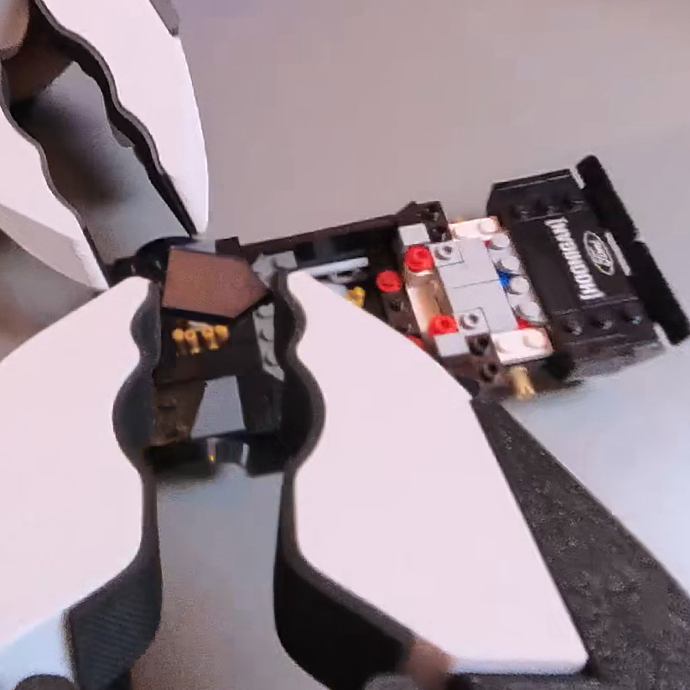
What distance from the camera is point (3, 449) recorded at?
0.079m

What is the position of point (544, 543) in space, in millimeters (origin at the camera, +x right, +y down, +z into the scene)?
(20, 22, 80)

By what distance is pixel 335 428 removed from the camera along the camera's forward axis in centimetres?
9.1

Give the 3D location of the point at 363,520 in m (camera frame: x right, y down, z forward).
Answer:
(0.001, 0.020, 0.079)

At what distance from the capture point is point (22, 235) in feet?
0.574

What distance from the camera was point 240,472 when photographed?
0.204 meters

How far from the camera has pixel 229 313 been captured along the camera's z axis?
0.138m

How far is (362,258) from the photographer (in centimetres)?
22.5

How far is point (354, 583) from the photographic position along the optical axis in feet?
0.235

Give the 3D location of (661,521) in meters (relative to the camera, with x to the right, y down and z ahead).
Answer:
(0.081, 0.048, 0.204)

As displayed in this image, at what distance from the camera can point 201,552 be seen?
193 millimetres

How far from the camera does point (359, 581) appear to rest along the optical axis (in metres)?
0.072
